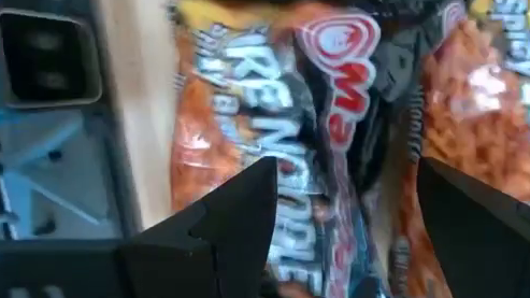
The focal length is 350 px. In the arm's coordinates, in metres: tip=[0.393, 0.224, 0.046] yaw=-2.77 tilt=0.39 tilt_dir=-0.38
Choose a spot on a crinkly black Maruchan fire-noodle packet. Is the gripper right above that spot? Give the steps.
Crinkly black Maruchan fire-noodle packet: at (302, 47)
Where the gripper would land: (358, 161)
Error right in the picture ≈ -0.020 m
Error up in the picture ≈ 0.040 m
Picture right, in the arm's axes = (cos(yaw), sin(yaw)) = (cos(-2.77), sin(-2.77)) = (-0.932, -0.363)
Picture up, in the arm's axes = (-sin(yaw), cos(yaw)) = (0.363, -0.932)
Move = error right × picture right + error up × picture up = -0.020 × (-0.932, -0.363) + 0.040 × (0.363, -0.932) = (0.033, -0.030) m
Target = tip + move = (0.393, 0.224) + (0.033, -0.030) = (0.426, 0.194) m
Length of the move = √(0.033² + (-0.030)²) = 0.045 m
Lined up (within 0.02 m)? 0.045 ≥ 0.02, so no
